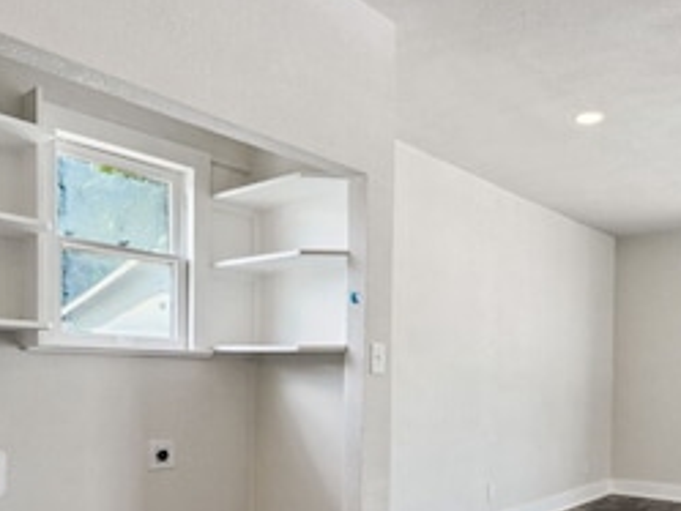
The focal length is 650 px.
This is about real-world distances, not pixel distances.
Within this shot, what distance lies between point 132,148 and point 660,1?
2182mm

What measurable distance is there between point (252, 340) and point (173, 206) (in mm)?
728

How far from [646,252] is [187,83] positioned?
556 centimetres

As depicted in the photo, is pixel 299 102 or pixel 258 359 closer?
pixel 299 102

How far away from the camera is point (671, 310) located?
608cm

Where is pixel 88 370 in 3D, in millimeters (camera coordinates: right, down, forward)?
(-972, 485, 2668)

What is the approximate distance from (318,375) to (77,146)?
52.8 inches

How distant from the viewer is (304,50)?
251 centimetres

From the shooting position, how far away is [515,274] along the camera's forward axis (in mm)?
5164

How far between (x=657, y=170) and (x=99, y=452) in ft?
12.8

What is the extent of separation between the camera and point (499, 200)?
5080 mm

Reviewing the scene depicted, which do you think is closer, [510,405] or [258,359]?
[258,359]

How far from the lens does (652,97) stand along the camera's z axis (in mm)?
3343

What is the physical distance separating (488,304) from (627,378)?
249 cm

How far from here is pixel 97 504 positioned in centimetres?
258

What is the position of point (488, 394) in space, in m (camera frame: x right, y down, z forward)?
(1.14, 1.08, 4.72)

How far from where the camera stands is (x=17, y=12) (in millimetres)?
1788

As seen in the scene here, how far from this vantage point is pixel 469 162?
14.9 ft

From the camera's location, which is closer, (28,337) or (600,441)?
(28,337)

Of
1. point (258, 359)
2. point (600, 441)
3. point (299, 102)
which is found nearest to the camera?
point (299, 102)

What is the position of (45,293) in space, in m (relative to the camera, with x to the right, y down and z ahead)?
(-1.04, 0.17, 2.51)

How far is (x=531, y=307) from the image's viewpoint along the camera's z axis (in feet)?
17.4

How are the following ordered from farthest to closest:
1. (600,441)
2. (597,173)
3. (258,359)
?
(600,441) > (597,173) > (258,359)
